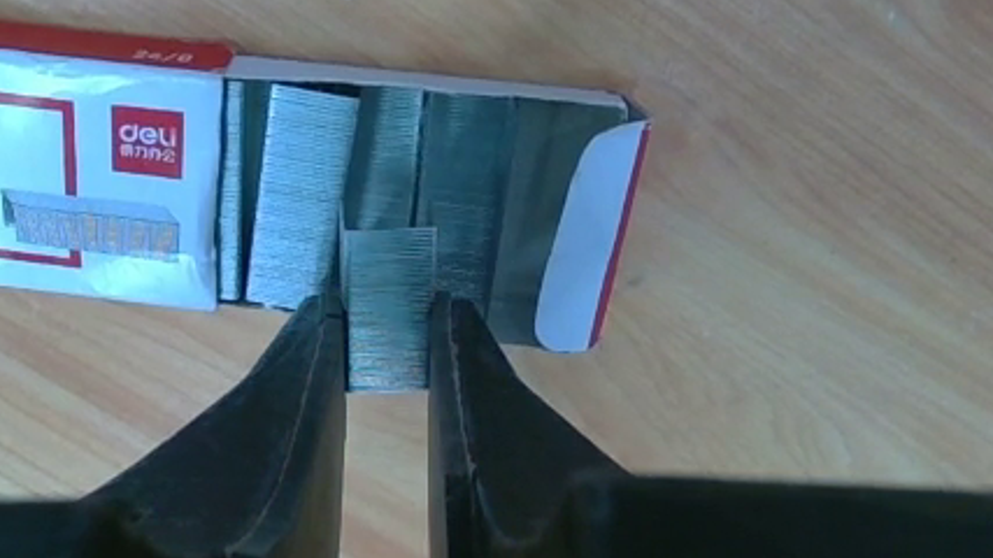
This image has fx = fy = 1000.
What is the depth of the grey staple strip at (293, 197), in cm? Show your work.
True size ≈ 1.2 cm
Edges: (258, 193), (341, 204)
Apparent size = sqrt((341 - 258)^2 + (204 - 193)^2) = 84 px
Distance from the camera = focal length * true size / apparent size = 1000 * 1.2 / 84 = 14.3 cm
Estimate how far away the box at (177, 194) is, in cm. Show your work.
True size ≈ 4.0 cm
Edges: (165, 306), (195, 40)
Apparent size = sqrt((195 - 165)^2 + (306 - 40)^2) = 268 px
Distance from the camera = focal length * true size / apparent size = 1000 * 4.0 / 268 = 14.9 cm
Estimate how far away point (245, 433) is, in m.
0.091
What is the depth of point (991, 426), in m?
0.163
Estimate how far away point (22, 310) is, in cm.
16.8
